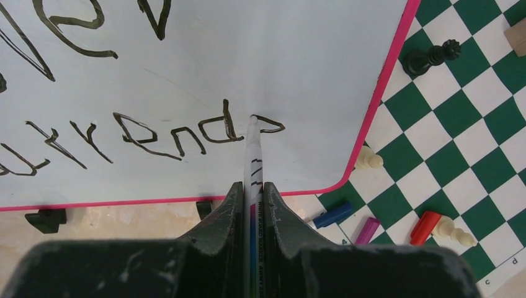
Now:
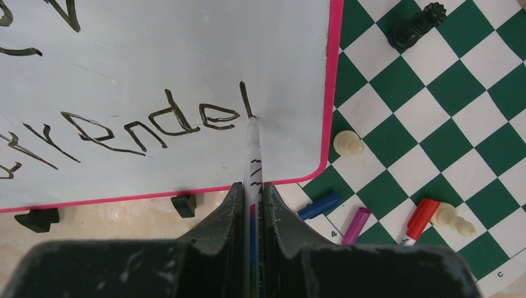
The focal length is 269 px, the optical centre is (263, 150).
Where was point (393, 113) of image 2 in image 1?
[403, 132]
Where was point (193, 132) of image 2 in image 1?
[236, 141]
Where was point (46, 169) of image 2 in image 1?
[74, 167]
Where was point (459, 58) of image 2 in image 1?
[461, 88]
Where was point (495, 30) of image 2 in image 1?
[491, 66]
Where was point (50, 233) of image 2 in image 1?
[57, 234]
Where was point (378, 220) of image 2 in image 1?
[385, 230]
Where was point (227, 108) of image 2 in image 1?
[275, 121]
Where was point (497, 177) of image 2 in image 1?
[488, 194]
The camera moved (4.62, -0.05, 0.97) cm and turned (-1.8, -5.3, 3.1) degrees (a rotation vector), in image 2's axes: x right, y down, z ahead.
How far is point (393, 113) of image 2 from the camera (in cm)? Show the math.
Match in image 1: (403, 132)
Lens distortion: small
Without the rotation = (403, 132) rotated by (1.8, 5.3, -3.1) degrees = (435, 114)
Shift in x = 435 - 393 = 42 px
Pixels from centre = 435 - 263 = 172 px
Depth = (focal length · move right - pixels from centre · move ahead) / shift = (269 · 4.62 - 172 · 0.97) / 42 = (1242.78 - 166.84) / 42 = 1075.94 / 42 = 25.6 cm
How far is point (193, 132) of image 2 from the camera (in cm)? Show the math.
Match in image 1: (236, 141)
Lens distortion: small
Without the rotation = (236, 141) rotated by (1.8, 5.3, -3.1) degrees = (260, 133)
Shift in x = 260 - 193 = 67 px
Pixels from centre = 260 - 263 = -3 px
Depth = (focal length · move right - pixels from centre · move ahead) / shift = (269 · 4.62 - (-3) · 0.97) / 67 = (1242.78 - (-2.91)) / 67 = 1245.69 / 67 = 18.6 cm
